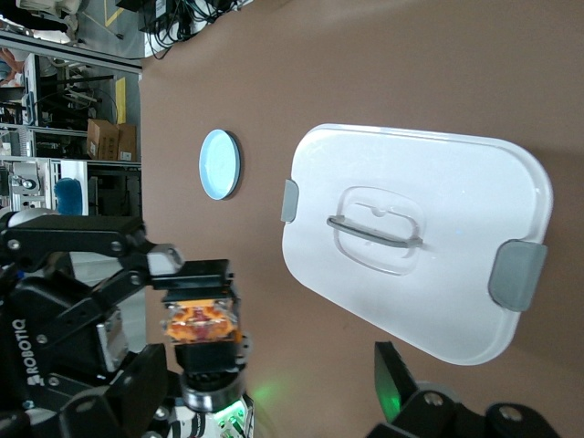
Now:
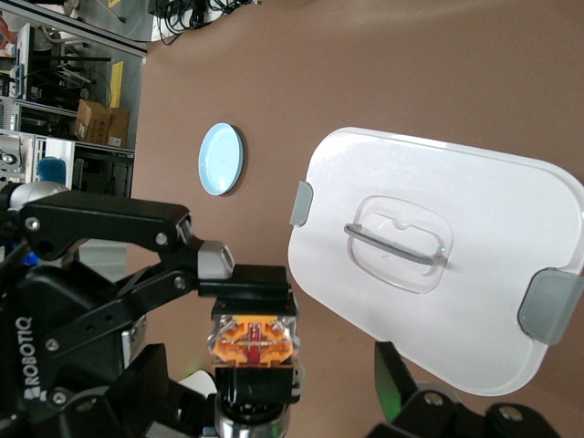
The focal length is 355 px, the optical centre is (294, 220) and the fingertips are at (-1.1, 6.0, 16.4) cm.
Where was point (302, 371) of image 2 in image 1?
[250, 345]
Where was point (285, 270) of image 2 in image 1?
[227, 262]
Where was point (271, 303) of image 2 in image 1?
[211, 290]
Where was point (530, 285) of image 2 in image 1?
[496, 257]
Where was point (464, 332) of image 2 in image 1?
[444, 307]
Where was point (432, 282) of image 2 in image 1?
[411, 263]
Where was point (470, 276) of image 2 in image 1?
[443, 255]
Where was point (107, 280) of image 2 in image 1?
[84, 284]
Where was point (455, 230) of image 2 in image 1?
[427, 212]
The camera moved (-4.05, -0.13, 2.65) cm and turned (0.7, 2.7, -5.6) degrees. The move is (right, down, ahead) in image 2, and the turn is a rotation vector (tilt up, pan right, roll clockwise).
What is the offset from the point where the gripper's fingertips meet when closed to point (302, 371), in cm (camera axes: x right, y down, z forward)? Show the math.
Same point in image 1: (250, 345)
Lens distortion: small
With the camera's turn undone = (250, 345) rotated by (-0.7, -2.7, 5.6) degrees = (220, 345)
Disparity in x = 220 − 302 = -82 px
Pixels from centre = 220 − 294 = -74 px
Depth = (focal length × move right − pixels from centre × move ahead) / disparity = (355 × (-4.05) − (-74) × 2.65) / (-82) = (-1437.75 − (-196.1)) / (-82) = -1241.65 / (-82) = 15.1 cm
Right of the camera = (x − centre x) × depth / focal length = (302 − 294) × 15.1 / 355 = 0.3 cm
Down from the camera = (y − centre y) × depth / focal length = (371 − 220) × 15.1 / 355 = 6.4 cm
Offset = (right, down, depth) − fingertips = (0.3, 6.4, 15.1) − (-1.1, 6.0, 16.4) = (1.4, 0.4, -1.3) cm
Between the fingers? yes
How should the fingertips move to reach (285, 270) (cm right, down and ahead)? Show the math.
Same point in image 1: (227, 262)
Lens distortion: small
With the camera's turn undone = (227, 262) rotated by (-0.7, -2.7, 5.6) degrees = (205, 259)
Disparity in x = 205 − 285 = -80 px
Pixels from centre = 205 − 294 = -89 px
Depth = (focal length × move right − pixels from centre × move ahead) / disparity = (355 × (-4.05) − (-89) × 2.65) / (-80) = (-1437.75 − (-235.85)) / (-80) = -1201.9 / (-80) = 15.0 cm
Right of the camera = (x − centre x) × depth / focal length = (285 − 294) × 15.0 / 355 = -0.4 cm
Down from the camera = (y − centre y) × depth / focal length = (270 − 220) × 15.0 / 355 = 2.1 cm
Offset = (right, down, depth) − fingertips = (-0.4, 2.1, 15.0) − (-1.1, 6.0, 16.4) = (0.7, -3.9, -1.4) cm
Between the fingers? no
